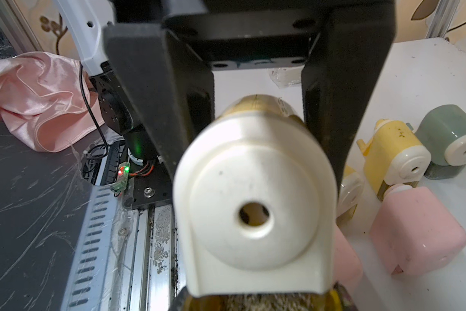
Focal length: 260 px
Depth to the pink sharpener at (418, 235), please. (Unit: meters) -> Maybe 0.236m.
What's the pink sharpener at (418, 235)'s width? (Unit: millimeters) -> It measures about 84mm.
